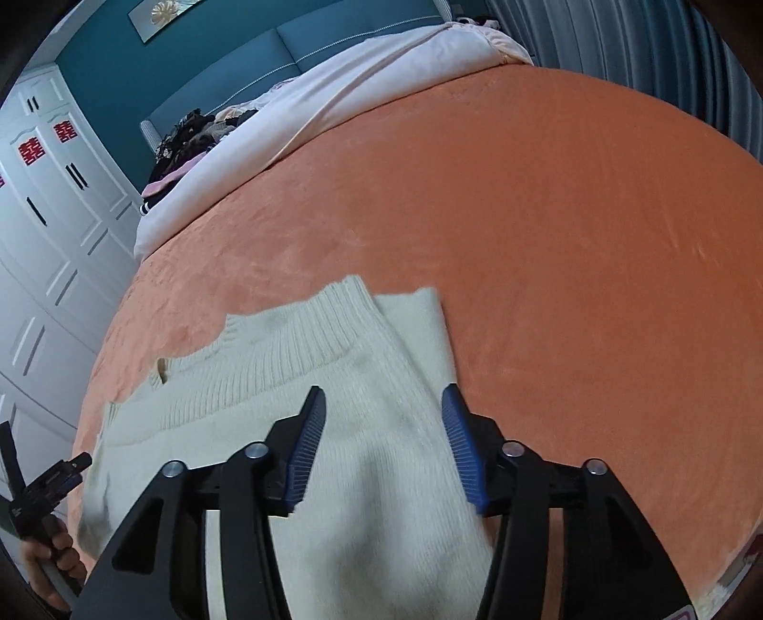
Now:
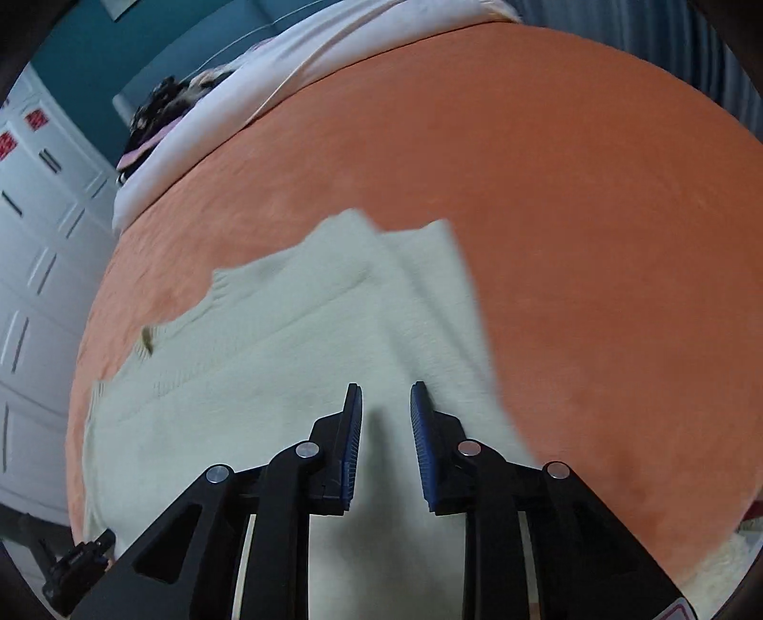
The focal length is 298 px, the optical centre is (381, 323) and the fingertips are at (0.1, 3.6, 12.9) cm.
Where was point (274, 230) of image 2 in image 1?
[285, 283]
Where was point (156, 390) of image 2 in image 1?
[166, 419]
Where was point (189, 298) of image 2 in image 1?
[203, 338]
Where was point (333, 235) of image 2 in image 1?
[336, 294]
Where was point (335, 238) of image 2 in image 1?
[338, 297]
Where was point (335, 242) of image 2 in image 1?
[337, 301]
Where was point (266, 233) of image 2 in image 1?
[278, 286]
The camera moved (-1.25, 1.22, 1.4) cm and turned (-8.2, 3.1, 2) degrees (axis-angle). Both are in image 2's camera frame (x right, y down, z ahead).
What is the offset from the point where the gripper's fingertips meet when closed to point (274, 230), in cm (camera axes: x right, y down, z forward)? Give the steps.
In image 1: (285, 283)
Lens distortion: too large to triangulate
Depth ≈ 26.3 cm
Right of the camera ≈ -10.3 cm
Down from the camera ≈ -9.0 cm
Offset = (right, down, depth) - fingertips = (-10.3, -9.0, 26.3) - (0.1, 3.6, 12.9) = (-10.4, -12.6, 13.4) cm
If I closed now, would that point be between the fingertips? no
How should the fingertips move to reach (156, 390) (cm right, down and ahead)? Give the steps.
In image 1: (166, 419)
Lens distortion: too large to triangulate
Depth ≈ 22.1 cm
Right of the camera ≈ -21.8 cm
Down from the camera ≈ 6.5 cm
Offset = (right, down, depth) - fingertips = (-21.8, 6.5, 22.1) - (0.1, 3.6, 12.9) = (-21.9, 2.9, 9.2) cm
If I closed now, would that point be between the fingertips? no
